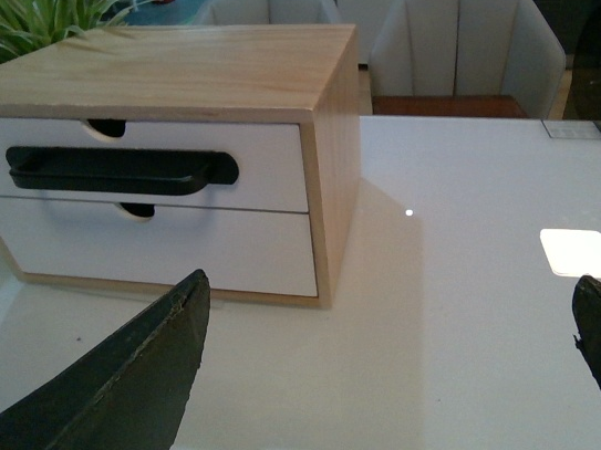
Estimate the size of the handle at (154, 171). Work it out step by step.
Physical size ≈ 18.5 cm
Edges: (10, 167), (239, 174)
Apparent size = √((239 - 10)² + (174 - 167)²) = 229 px
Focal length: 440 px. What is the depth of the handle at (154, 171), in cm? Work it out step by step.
Depth = focal length × physical size / apparent size = 440 × 18.5 / 229 = 35.5 cm
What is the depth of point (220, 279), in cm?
42.1
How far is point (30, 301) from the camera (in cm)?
45.3
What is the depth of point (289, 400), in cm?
36.5
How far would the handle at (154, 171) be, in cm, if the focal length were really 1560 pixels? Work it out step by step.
Depth = focal length × physical size / apparent size = 1560 × 18.5 / 229 = 126.0 cm
